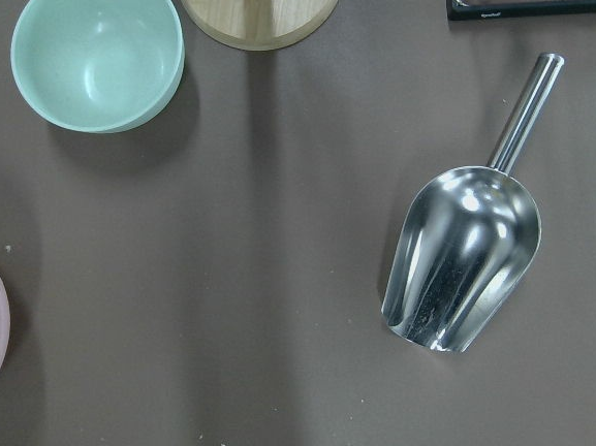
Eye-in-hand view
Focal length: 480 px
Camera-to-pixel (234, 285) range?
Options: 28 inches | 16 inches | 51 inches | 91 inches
16 inches
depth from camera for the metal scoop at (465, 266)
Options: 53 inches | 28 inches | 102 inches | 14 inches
14 inches
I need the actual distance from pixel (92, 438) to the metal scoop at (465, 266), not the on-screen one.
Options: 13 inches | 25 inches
13 inches
